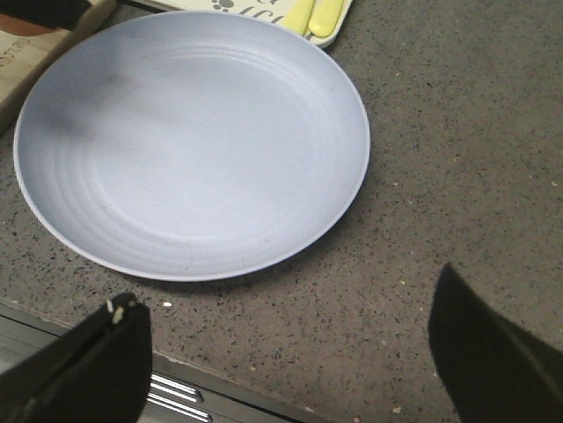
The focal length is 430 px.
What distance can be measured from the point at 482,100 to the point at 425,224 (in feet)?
0.456

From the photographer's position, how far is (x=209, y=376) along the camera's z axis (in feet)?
0.767

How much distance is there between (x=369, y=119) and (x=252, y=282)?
0.163m

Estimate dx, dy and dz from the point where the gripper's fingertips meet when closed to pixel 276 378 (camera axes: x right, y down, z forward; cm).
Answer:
(-0.4, 6.3, 11.7)

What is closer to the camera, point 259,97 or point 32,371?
point 32,371

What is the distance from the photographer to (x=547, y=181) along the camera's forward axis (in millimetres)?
321

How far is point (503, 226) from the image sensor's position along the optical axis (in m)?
0.297

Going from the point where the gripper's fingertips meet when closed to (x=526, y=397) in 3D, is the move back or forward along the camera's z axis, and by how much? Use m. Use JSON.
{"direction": "back", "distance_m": 0.043}

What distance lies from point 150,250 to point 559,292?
0.255 meters

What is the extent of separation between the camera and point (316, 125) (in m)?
0.322

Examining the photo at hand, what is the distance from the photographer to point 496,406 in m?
0.085

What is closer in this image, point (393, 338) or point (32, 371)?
point (32, 371)

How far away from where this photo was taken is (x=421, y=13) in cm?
41.7

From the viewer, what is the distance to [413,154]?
325 millimetres

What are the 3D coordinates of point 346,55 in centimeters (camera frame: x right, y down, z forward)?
(5.9, -12.7, 37.8)

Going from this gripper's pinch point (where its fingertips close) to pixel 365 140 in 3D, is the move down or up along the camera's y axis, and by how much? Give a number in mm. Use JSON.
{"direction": "up", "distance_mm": 72}

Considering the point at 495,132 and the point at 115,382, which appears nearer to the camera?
the point at 115,382

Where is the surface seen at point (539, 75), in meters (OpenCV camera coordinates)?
(0.229, -0.110, 0.384)

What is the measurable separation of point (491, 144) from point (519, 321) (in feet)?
0.452

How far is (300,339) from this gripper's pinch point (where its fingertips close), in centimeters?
13.7

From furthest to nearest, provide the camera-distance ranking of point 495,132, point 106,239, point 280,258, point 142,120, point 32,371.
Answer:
point 495,132 → point 142,120 → point 106,239 → point 280,258 → point 32,371

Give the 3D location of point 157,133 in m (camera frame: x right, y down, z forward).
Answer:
(-0.088, -0.049, 0.314)

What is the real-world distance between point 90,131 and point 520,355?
0.304m

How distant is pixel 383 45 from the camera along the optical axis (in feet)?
1.272

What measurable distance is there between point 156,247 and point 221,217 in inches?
1.76

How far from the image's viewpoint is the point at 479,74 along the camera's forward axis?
1.239ft

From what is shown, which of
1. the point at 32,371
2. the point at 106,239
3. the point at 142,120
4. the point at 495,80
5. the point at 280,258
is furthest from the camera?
the point at 495,80
